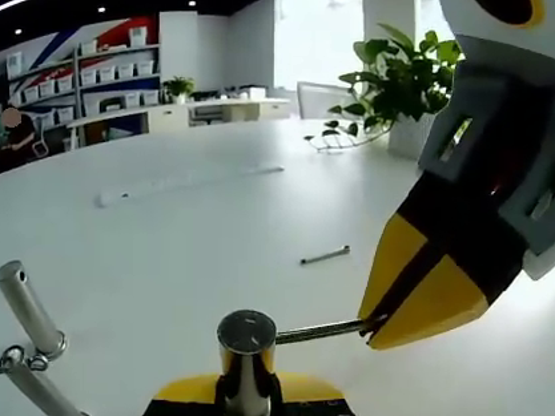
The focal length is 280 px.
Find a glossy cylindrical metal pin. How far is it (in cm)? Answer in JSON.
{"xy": [248, 348], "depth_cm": 8.6}
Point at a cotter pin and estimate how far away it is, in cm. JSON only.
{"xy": [318, 331], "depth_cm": 9.6}
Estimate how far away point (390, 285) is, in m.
0.09
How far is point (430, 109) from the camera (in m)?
0.47
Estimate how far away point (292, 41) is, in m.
3.16
